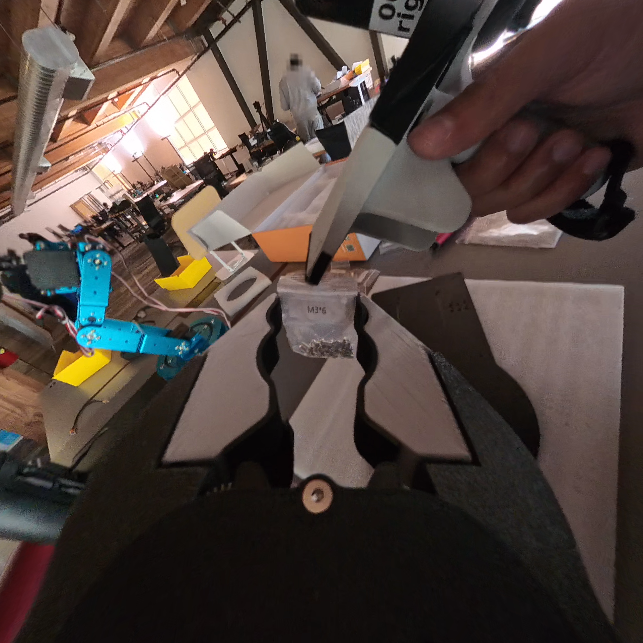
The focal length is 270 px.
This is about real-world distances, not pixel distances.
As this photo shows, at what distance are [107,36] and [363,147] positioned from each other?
6624 mm

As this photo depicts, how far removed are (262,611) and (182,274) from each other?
1633 millimetres

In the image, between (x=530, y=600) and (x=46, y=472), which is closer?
(x=530, y=600)

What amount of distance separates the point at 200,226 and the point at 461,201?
75.4 centimetres

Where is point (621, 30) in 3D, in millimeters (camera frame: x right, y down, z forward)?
(108, -105, 97)

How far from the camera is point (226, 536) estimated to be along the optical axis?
4.6cm

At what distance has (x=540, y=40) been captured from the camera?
101mm

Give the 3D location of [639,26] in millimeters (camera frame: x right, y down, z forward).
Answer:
(113, -105, 96)

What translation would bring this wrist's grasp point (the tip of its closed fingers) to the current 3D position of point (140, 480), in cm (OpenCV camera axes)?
(-3.9, 4.8, -9.5)

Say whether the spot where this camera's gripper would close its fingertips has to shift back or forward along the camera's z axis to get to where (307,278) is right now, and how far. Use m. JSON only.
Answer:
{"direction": "back", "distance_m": 0.024}

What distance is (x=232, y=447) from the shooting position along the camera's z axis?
64mm

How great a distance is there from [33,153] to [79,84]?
2.49 metres

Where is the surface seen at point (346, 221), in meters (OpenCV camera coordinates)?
(0.011, -0.043, 0.116)

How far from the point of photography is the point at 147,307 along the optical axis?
158.4 centimetres

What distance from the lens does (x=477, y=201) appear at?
15.4 centimetres

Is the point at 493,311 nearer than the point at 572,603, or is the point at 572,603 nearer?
the point at 572,603

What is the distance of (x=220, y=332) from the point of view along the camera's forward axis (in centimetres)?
41.9

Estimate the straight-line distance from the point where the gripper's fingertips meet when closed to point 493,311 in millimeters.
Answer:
263

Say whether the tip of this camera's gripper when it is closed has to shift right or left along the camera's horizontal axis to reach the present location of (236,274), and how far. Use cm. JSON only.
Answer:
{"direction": "left", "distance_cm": 22.9}

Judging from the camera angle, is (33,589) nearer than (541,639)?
No

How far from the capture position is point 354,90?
4020 mm

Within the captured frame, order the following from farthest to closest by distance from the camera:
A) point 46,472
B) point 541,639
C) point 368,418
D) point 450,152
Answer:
point 46,472
point 450,152
point 368,418
point 541,639

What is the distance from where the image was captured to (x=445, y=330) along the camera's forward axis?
1.072 feet

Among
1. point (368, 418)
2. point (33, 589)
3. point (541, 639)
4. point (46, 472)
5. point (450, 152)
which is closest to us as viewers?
point (541, 639)

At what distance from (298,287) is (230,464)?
3.31 inches

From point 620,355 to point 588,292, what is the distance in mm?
83

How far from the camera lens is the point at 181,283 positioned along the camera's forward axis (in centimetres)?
151.9
